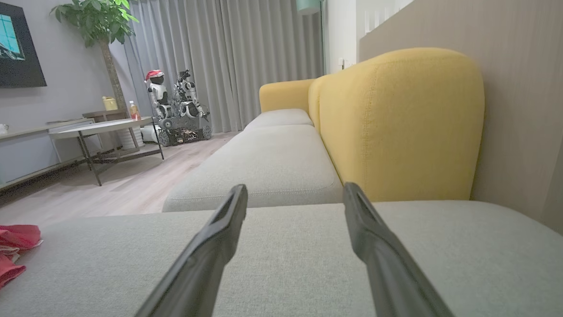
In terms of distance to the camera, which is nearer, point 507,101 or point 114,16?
point 507,101

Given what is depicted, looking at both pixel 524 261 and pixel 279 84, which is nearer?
pixel 524 261

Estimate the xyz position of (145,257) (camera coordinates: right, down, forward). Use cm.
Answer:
(-21.1, 15.4, 36.4)

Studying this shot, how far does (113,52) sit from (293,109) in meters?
2.720

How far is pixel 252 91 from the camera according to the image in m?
3.757

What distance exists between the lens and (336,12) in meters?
2.401

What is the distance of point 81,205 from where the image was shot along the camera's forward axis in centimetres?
159.6

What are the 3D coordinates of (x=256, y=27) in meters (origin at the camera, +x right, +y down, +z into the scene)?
(-0.357, -1.890, 3.529)

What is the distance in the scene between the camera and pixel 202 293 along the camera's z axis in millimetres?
64

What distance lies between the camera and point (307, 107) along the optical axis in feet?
9.355

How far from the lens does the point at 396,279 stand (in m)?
0.062

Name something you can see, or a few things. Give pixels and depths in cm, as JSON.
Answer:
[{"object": "cushion", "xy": [295, 187], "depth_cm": 67.8}]

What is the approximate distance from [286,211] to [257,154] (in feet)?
1.587

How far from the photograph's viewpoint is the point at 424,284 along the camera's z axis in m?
0.059

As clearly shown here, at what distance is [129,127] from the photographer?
2096 millimetres

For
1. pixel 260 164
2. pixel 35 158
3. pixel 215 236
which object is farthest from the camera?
pixel 35 158

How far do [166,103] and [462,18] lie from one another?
3719mm

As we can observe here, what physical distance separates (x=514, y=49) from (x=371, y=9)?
143.4cm
